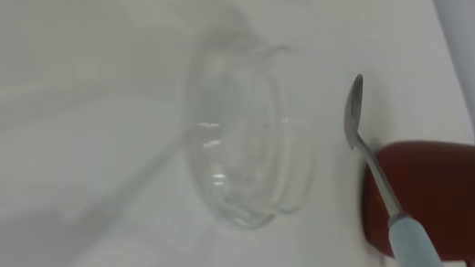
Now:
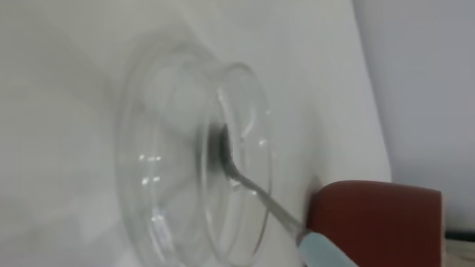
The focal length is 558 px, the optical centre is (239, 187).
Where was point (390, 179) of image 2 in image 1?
[472, 141]
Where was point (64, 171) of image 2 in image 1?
[146, 136]
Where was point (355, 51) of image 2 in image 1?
[425, 15]
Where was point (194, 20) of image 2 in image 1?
[247, 11]
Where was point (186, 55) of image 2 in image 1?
[241, 41]
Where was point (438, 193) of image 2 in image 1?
out of view
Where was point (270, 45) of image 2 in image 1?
[323, 22]
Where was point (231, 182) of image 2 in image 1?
[284, 144]
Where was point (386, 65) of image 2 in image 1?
[461, 26]
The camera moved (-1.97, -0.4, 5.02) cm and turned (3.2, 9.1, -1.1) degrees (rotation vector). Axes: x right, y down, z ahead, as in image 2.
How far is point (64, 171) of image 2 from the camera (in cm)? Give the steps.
Same point in image 1: (146, 136)
Lens distortion: small
With the camera's turn undone = (146, 136) rotated by (-3.2, -9.1, 1.1) degrees = (53, 163)
Disparity in x = 53 − 64 = -11 px
Pixels from centre = 53 − 239 = -186 px
Depth = (focal length × move right − pixels from centre × move ahead) / disparity = (558 × (-1.97) − (-186) × 5.02) / (-11) = (-1099.26 − (-933.72)) / (-11) = -165.54 / (-11) = 15.0 cm
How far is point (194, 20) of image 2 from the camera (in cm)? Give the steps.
Same point in image 1: (247, 11)
Lens distortion: small
With the camera's turn undone = (247, 11) rotated by (-3.2, -9.1, 1.1) degrees = (161, 43)
Disparity in x = 161 − 194 = -33 px
Pixels from centre = 161 − 239 = -78 px
Depth = (focal length × move right − pixels from centre × move ahead) / disparity = (558 × (-1.97) − (-78) × 5.02) / (-33) = (-1099.26 − (-391.56)) / (-33) = -707.7 / (-33) = 21.4 cm
